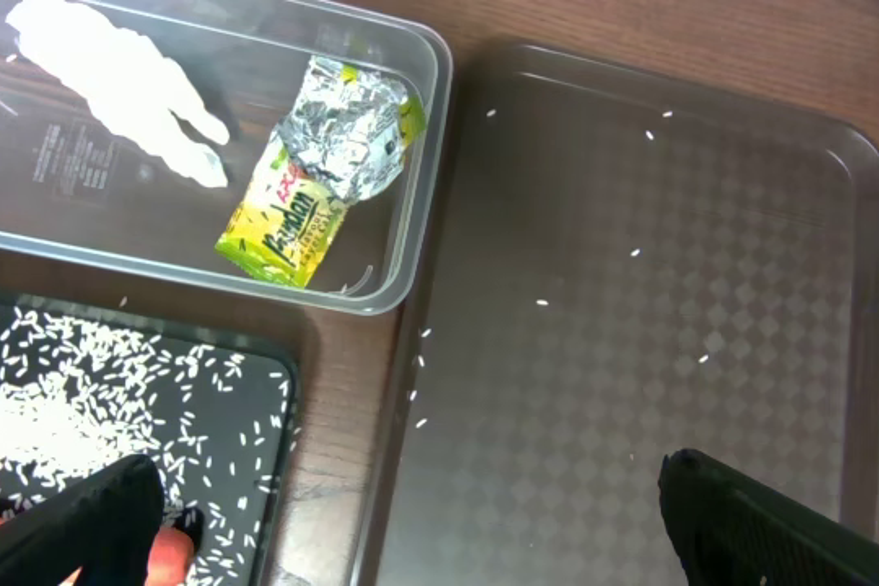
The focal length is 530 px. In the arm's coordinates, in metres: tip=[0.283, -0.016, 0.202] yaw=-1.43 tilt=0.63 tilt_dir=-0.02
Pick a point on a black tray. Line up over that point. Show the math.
Black tray: at (648, 318)
Going straight down, the gripper lands at: (366, 411)
Gap right in the picture ≈ 0.170 m
Gap up in the picture ≈ 0.057 m
Picture right, in the arm's axes = (cos(yaw), sin(yaw)) = (cos(-1.43), sin(-1.43)) = (0.140, -0.990)
Picture up, in the arm's axes = (-sin(yaw), cos(yaw)) = (0.990, 0.140)
Move = gap right * picture right + gap up * picture up = 0.170 * (0.140, -0.990) + 0.057 * (0.990, 0.140) = (0.080, -0.160) m
Target = tip + move = (0.283, -0.016) + (0.080, -0.160) = (0.363, -0.176) m
Distance to move = sqrt(0.080^2 + (-0.160)^2) = 0.179 m
Lined up before moving (within 0.02 m)? 0.179 >= 0.02, so no
